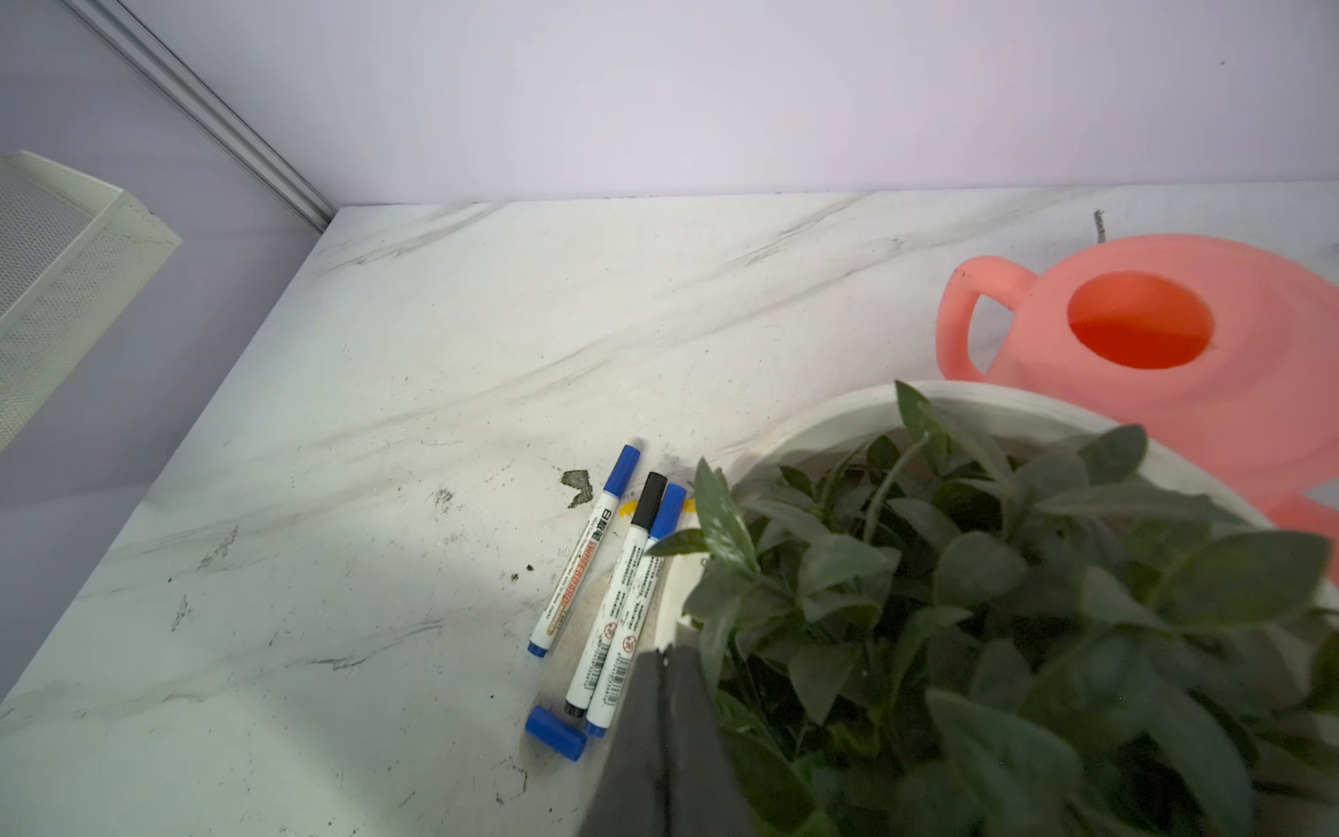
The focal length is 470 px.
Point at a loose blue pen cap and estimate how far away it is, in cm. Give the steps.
Position in the image: (555, 731)
Edge pixels: (528, 717), (584, 750)
Apparent size = sqrt((584 - 528)^2 + (750 - 717)^2) = 65 px
Real size: about 3.6 cm
Depth = focal length * real size / apparent size = 470 * 3.6 / 65 = 26.0 cm
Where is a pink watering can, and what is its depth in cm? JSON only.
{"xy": [1160, 363], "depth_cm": 17.1}
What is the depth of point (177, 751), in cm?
35.8
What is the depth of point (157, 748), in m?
0.365
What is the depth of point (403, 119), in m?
0.479
